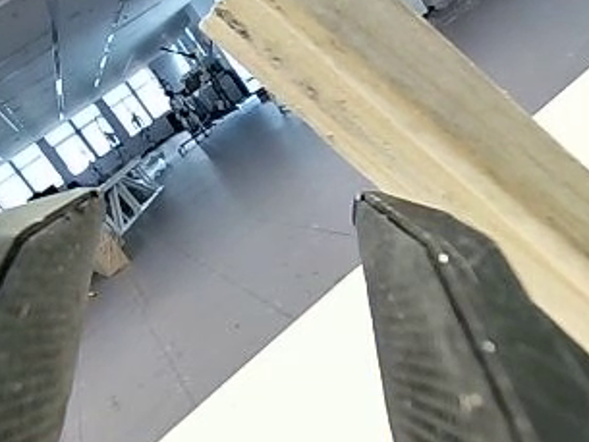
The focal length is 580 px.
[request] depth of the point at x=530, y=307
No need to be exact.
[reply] 3 inches.
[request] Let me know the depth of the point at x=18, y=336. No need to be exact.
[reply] 3 inches.
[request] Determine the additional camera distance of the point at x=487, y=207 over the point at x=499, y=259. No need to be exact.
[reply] 2 inches.
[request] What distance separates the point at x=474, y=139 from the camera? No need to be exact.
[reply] 5 inches.
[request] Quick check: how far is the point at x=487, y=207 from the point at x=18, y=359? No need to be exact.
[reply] 4 inches.
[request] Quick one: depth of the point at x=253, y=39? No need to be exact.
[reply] 5 inches.
